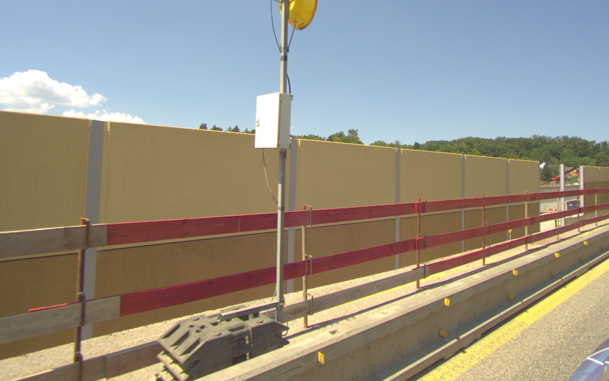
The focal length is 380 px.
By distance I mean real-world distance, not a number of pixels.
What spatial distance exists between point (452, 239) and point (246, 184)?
1050 cm

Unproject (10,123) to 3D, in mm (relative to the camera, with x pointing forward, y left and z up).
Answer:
(6357, 5085, 1110)

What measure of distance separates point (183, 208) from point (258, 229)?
215 cm

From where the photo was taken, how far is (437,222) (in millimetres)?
15504

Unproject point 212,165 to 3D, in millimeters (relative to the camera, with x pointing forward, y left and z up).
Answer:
(8916, 2194, 577)

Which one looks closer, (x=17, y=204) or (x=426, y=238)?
(x=17, y=204)

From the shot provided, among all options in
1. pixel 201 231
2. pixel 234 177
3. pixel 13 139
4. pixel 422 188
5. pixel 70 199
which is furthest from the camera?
pixel 422 188

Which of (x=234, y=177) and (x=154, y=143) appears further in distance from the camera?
(x=234, y=177)

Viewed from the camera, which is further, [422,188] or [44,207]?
[422,188]

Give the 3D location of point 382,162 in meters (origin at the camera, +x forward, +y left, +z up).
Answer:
(13.14, -2.73, 0.92)

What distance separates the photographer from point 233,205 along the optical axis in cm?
931

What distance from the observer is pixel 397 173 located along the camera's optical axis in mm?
13784

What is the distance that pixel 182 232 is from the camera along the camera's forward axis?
841 centimetres

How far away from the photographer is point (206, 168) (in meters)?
8.79

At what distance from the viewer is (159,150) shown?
26.4 ft

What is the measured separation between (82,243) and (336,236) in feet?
22.7

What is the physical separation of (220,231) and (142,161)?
2.42 m

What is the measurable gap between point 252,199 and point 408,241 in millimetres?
7022

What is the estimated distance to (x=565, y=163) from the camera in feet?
88.7

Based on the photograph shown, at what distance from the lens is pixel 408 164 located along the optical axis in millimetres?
14196

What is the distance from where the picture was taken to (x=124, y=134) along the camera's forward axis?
24.9 ft

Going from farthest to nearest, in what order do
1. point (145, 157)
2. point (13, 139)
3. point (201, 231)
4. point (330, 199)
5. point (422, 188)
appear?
1. point (422, 188)
2. point (330, 199)
3. point (201, 231)
4. point (145, 157)
5. point (13, 139)

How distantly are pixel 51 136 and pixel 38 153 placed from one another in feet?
1.19
